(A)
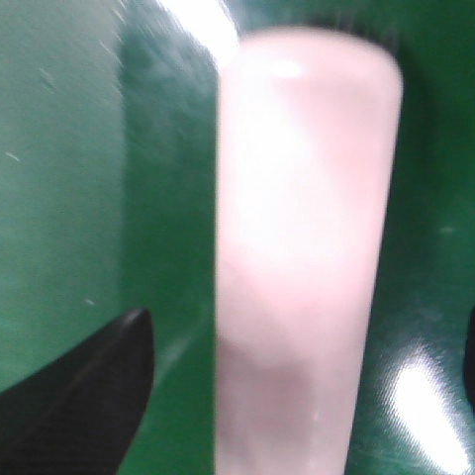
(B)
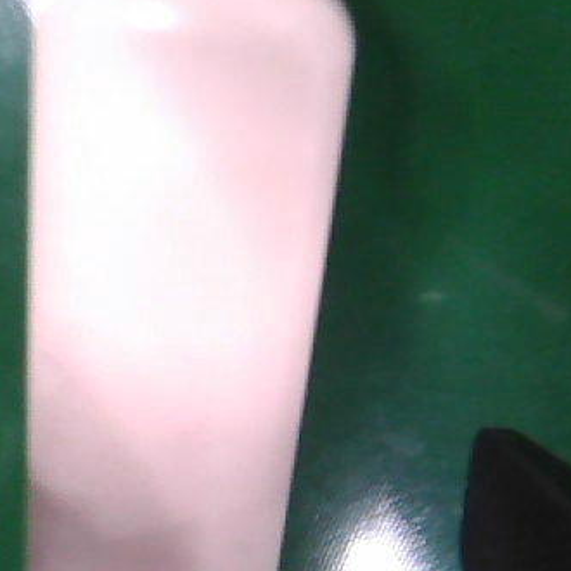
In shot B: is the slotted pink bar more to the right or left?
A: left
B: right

A

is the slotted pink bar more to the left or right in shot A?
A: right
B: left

A

